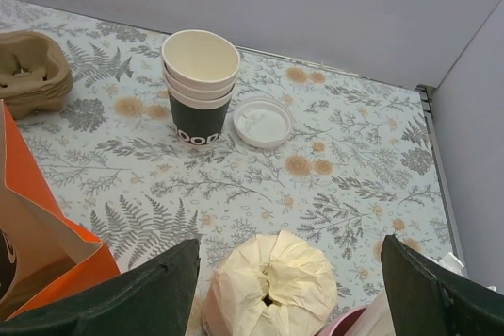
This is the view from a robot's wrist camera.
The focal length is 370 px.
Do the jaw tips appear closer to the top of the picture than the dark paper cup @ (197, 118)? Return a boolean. False
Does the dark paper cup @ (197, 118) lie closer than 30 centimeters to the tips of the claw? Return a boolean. False
